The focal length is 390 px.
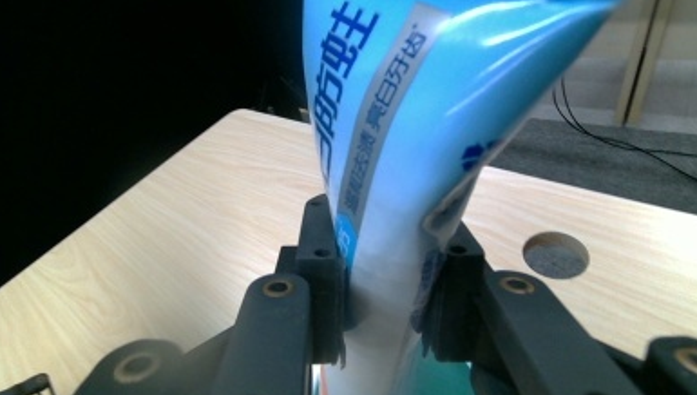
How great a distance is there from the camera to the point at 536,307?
0.07 metres

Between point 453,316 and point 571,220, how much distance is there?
325mm

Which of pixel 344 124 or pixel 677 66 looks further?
pixel 677 66

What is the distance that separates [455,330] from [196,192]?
0.51 meters

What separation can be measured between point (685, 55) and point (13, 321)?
1.64m

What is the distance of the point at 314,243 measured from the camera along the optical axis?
0.270 ft

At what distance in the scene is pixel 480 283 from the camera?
0.08 metres

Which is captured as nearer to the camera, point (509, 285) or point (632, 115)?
point (509, 285)

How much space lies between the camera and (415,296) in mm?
77

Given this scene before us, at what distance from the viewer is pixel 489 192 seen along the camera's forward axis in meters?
0.40

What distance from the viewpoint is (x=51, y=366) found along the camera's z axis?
1.258 feet

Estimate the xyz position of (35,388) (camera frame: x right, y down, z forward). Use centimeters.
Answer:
(-23.9, 14.6, 29.0)

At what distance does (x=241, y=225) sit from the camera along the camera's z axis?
46.3 centimetres

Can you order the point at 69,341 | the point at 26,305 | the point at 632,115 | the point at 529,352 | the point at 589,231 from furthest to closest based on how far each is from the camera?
the point at 632,115 > the point at 26,305 > the point at 69,341 > the point at 589,231 > the point at 529,352

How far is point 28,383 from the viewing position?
0.959ft

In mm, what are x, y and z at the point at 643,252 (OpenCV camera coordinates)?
(233, 44, 315)

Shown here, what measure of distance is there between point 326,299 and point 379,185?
28 millimetres

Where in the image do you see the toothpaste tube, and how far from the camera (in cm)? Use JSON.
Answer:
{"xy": [408, 165], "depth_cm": 6.1}
